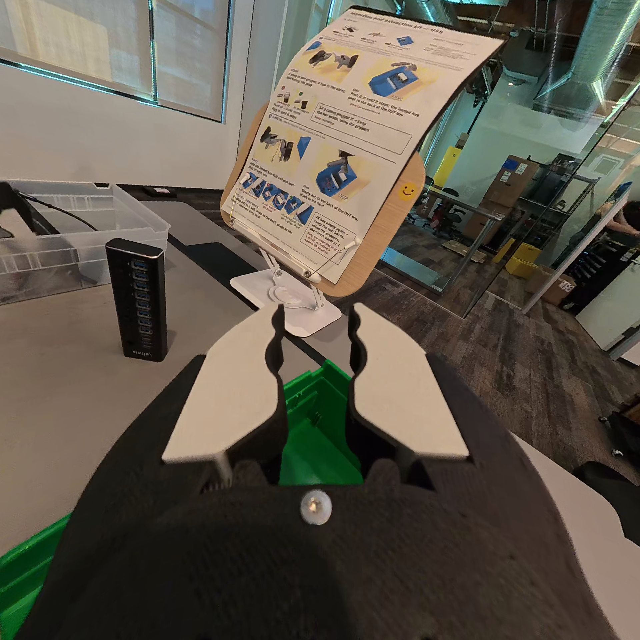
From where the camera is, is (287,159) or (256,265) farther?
(256,265)

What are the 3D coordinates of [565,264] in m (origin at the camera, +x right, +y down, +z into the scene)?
(2.727, -0.621, 2.987)

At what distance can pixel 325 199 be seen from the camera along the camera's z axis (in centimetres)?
42.5

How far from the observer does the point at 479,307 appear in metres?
2.991

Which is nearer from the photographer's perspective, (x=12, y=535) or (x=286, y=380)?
(x=12, y=535)

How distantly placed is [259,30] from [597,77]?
486.2 cm

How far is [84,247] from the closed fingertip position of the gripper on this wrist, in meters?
0.449

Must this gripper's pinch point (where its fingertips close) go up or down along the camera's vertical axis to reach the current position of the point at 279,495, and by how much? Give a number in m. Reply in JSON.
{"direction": "down", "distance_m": 0.041}

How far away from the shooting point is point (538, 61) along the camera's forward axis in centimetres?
444.1

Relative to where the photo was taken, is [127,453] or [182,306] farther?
[182,306]

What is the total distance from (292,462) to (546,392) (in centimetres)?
243.6

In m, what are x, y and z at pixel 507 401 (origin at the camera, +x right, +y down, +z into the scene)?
(1.238, 0.537, 1.770)

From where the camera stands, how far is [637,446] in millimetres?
1617

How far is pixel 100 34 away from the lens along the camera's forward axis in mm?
2002

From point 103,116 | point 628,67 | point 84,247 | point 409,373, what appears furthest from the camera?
point 628,67

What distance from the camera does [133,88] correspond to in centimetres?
230.0

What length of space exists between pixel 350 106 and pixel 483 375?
2027mm

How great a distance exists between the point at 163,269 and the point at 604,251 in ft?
17.635

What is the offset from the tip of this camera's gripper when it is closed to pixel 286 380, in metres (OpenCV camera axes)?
(-0.052, 0.102, 0.280)

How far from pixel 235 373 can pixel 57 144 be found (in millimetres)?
3180

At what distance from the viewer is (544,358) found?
2466 mm

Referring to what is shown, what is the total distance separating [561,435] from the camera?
5.432 feet

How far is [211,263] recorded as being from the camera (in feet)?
2.061

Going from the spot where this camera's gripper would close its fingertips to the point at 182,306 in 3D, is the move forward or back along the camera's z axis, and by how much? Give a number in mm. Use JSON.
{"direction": "forward", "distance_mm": 340}

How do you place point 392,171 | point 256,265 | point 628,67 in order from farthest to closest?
point 628,67 → point 256,265 → point 392,171

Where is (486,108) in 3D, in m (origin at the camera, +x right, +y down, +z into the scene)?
(3.083, -3.909, 4.971)

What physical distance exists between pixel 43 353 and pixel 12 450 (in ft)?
0.426
